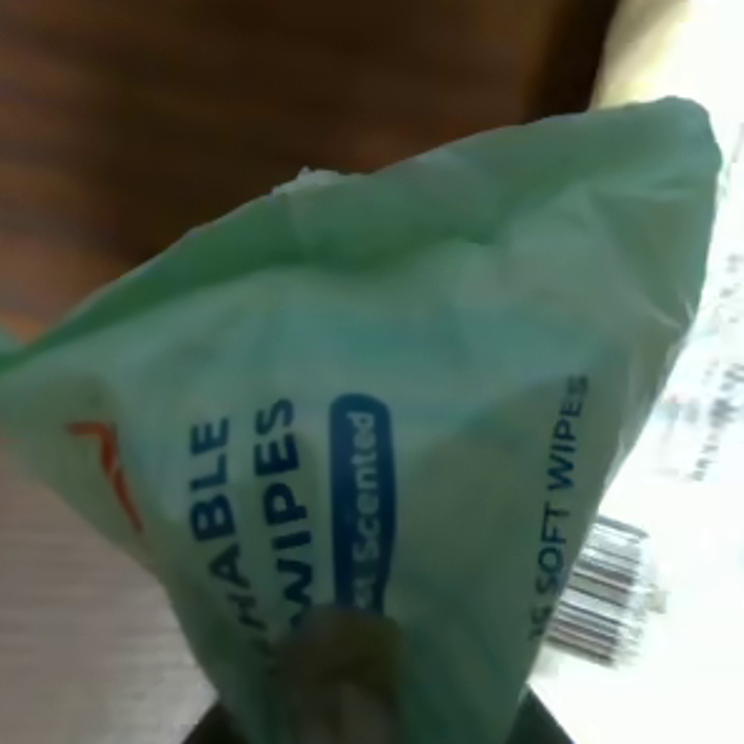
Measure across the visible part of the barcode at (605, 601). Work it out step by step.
Actual span ≈ 2.3 cm
Edges: (584, 657), (634, 526)
Apparent span = √((634 − 584)² + (657 − 526)²) = 140 px
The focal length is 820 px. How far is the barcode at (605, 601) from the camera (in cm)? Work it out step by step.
Distance from the camera = focal length × actual span ÷ apparent span = 820 × 2.3 ÷ 140 = 13.5 cm
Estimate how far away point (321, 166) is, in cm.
15.3
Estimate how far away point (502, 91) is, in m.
0.157
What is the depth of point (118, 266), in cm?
14.8
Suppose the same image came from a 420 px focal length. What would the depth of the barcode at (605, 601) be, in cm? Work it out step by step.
Distance from the camera = focal length × actual span ÷ apparent span = 420 × 2.3 ÷ 140 = 6.9 cm
